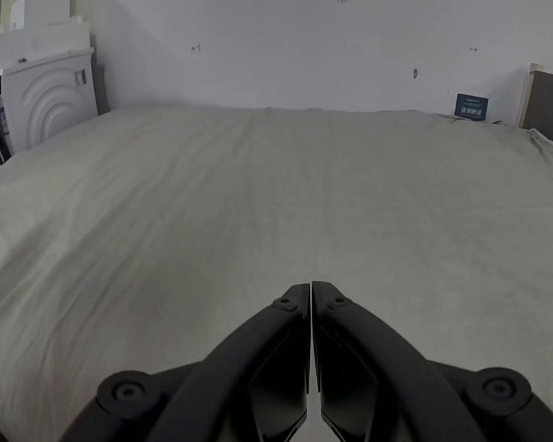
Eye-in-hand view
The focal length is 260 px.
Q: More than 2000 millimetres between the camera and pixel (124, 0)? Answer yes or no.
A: no
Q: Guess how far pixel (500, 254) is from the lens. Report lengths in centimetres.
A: It's roughly 27.9 centimetres from the lens.
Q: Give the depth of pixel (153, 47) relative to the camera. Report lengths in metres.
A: I'd say 0.995 metres.
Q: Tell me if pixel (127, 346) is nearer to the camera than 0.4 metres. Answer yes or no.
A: yes
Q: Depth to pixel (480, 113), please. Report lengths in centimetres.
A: 88.0 centimetres.
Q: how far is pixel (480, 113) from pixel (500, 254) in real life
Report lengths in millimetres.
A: Best guess: 1028 millimetres.
